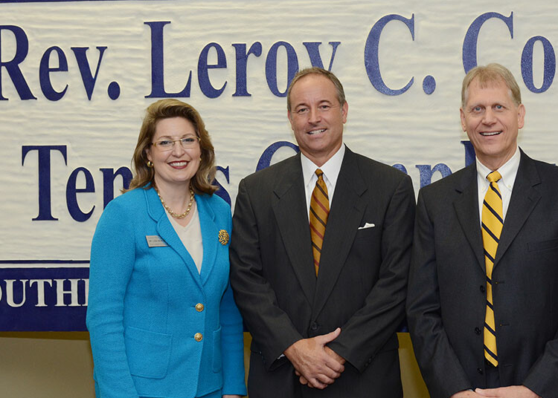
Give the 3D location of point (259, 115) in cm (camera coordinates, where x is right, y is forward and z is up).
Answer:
(-9, 305, 37)

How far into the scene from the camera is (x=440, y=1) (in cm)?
295

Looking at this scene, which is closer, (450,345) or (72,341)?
(450,345)

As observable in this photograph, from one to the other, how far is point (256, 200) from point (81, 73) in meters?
1.20

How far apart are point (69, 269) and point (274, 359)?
1.30 metres

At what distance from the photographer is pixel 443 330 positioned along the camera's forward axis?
208 cm

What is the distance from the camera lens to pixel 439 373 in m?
2.03

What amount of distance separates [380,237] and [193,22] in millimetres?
1373

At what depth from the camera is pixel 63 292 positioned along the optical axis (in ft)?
10.1

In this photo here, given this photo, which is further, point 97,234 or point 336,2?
point 336,2

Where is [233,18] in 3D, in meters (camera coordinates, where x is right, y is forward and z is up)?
(-0.19, 3.02, 0.78)

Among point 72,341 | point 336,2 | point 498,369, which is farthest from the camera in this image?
point 72,341

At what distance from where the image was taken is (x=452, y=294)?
2064 mm

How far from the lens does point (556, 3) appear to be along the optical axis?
2903 mm

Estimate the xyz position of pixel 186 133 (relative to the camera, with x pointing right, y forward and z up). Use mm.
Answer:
(-295, 2229, 210)

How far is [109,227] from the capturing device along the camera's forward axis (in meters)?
2.11

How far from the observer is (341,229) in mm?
2232

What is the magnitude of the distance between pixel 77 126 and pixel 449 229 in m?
1.75

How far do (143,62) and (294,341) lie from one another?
1522 millimetres

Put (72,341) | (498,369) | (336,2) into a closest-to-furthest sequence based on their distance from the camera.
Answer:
(498,369)
(336,2)
(72,341)

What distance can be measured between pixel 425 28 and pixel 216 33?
2.94 ft

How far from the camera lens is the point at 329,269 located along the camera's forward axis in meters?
2.21
